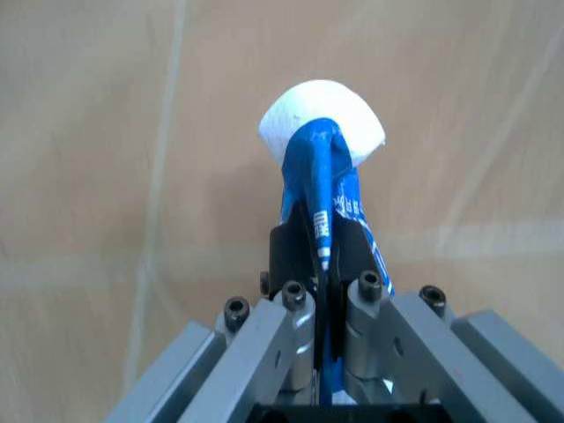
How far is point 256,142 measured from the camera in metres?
0.215

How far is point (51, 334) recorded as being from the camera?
189 mm

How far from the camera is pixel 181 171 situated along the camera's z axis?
0.706 ft

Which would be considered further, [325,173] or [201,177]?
[201,177]

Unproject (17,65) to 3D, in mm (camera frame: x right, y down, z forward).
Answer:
(-254, -109, 273)

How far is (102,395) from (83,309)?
0.151ft

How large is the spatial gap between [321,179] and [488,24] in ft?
0.707

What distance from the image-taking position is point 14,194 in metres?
0.227

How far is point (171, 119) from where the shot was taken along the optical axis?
0.231 m

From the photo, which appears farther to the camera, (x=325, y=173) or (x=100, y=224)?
(x=100, y=224)

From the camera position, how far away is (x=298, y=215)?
119 millimetres

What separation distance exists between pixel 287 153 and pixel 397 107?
123 millimetres

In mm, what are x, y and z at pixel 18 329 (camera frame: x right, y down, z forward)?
(-177, 58, 192)

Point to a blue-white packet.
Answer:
(323, 168)

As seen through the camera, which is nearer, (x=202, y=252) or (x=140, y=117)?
(x=202, y=252)

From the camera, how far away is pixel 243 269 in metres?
0.187

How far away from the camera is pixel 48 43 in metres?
0.278

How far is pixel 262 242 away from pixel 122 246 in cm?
10.0
